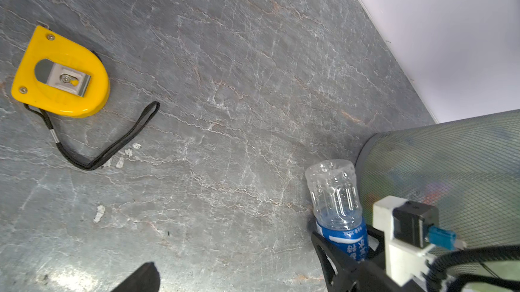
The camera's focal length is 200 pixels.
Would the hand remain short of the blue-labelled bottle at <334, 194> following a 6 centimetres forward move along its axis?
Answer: yes
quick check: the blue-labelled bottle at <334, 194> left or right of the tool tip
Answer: right
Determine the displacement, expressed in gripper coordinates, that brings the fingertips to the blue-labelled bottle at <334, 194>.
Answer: 10.2 centimetres right, 6.1 centimetres down, 14.5 centimetres forward
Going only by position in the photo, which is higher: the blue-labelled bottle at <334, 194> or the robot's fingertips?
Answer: the blue-labelled bottle at <334, 194>
